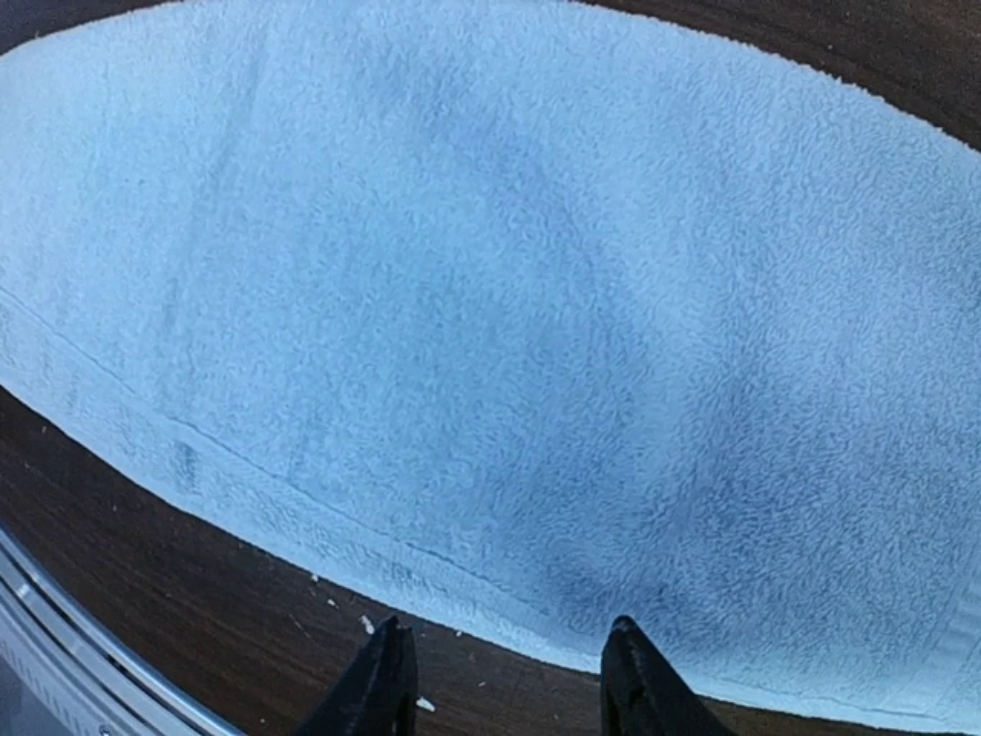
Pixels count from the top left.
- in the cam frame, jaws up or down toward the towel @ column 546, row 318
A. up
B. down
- A
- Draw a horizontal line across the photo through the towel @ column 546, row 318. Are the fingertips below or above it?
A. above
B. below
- B
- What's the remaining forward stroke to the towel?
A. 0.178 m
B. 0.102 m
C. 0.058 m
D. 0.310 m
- C
